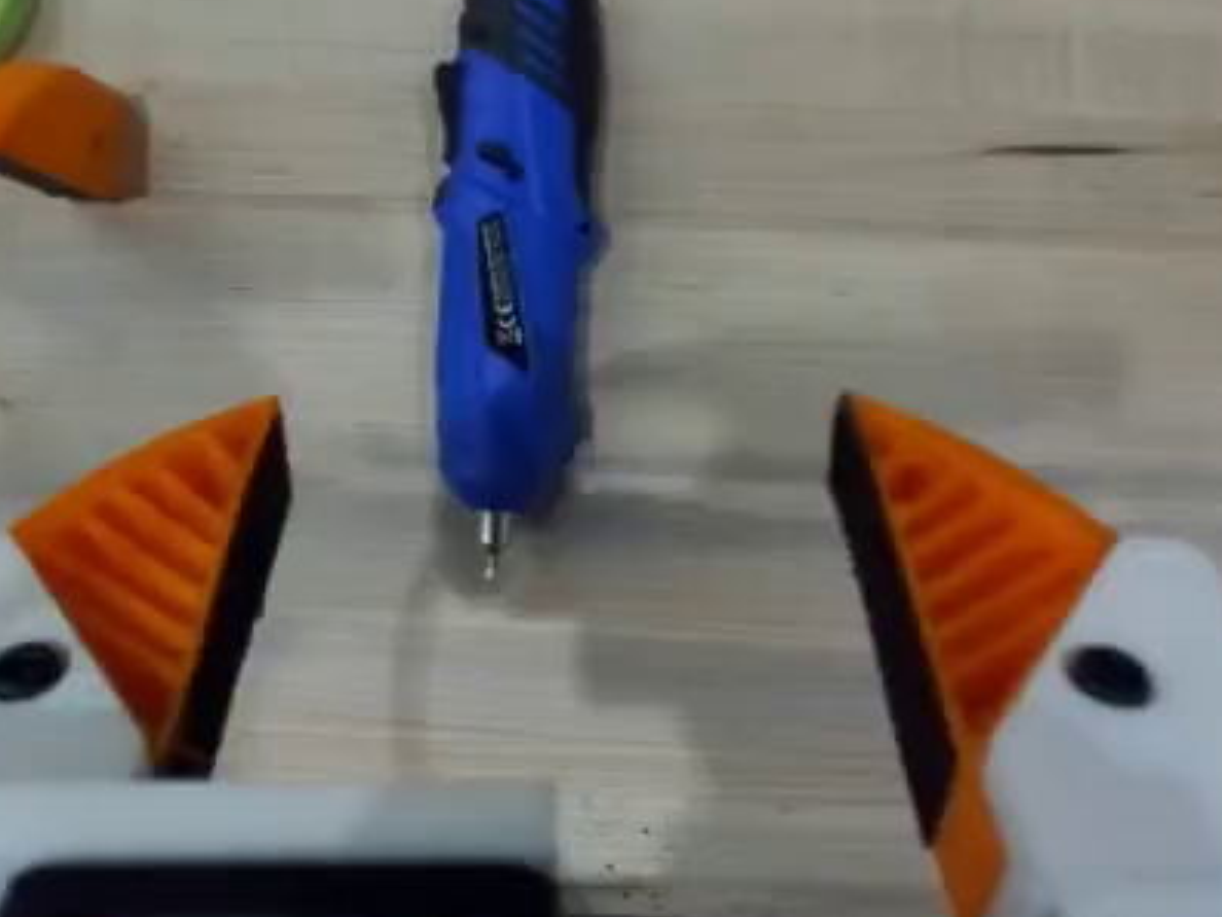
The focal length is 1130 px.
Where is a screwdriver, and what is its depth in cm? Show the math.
Location: (510, 199)
Edges: (439, 228), (603, 228)
Size in the image = 603 - 439 = 164 px
Physical size ≈ 5.4 cm
Depth = focal length · physical size / size in the image = 1130 · 5.4 / 164 = 37.2 cm
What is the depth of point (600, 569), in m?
0.400
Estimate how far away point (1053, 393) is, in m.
0.395
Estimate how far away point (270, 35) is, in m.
0.410
